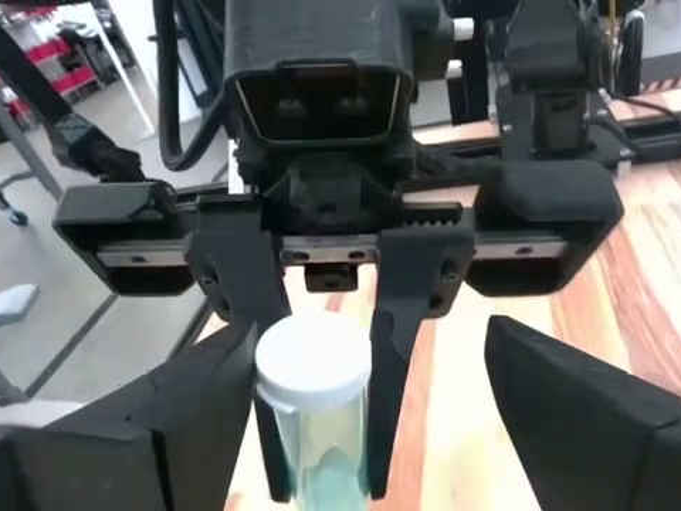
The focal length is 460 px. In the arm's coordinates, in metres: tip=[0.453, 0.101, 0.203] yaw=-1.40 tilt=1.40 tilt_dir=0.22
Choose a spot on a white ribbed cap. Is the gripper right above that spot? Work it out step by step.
White ribbed cap: at (314, 359)
Going straight down, the gripper lands at: (375, 334)
Gap right in the picture ~ -0.013 m
Gap up in the picture ~ -0.010 m
Picture right, in the arm's axes = (cos(yaw), sin(yaw)) = (cos(-1.40), sin(-1.40)) = (0.170, -0.985)
Picture up, in the arm's axes = (-sin(yaw), cos(yaw)) = (0.985, 0.170)
Move = gap right * picture right + gap up * picture up = -0.013 * (0.170, -0.985) + (-0.010) * (0.985, 0.170) = (-0.012, 0.011) m
Goal = tip + move = (0.453, 0.101) + (-0.012, 0.011) = (0.441, 0.112) m
Length of the move = sqrt((-0.012)**2 + 0.011**2) = 0.016 m
Lined up (within 0.02 m)? 0.016 < 0.02, so yes
